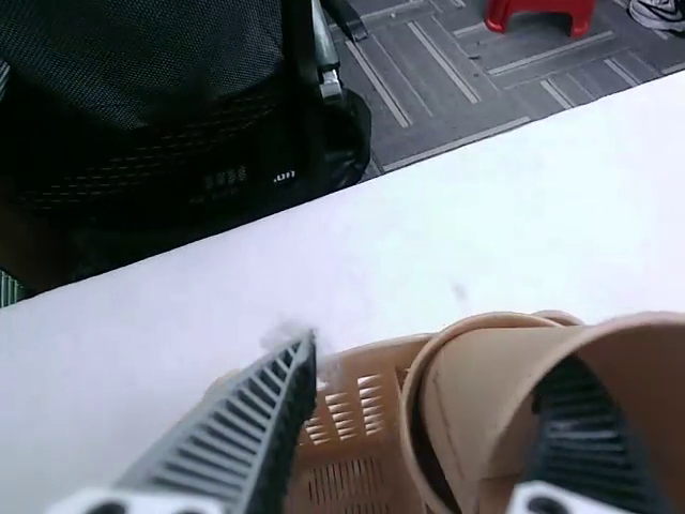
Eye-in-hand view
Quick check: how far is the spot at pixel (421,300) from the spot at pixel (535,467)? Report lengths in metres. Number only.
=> 0.289
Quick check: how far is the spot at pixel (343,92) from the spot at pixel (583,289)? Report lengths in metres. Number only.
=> 0.453
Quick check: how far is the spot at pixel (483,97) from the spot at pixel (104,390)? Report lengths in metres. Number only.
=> 1.344
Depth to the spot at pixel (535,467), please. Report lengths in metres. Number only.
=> 0.085
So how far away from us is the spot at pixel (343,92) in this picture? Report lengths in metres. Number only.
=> 0.691
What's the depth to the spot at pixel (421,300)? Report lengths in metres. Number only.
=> 0.373
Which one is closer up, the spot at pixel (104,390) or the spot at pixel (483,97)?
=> spot at pixel (104,390)
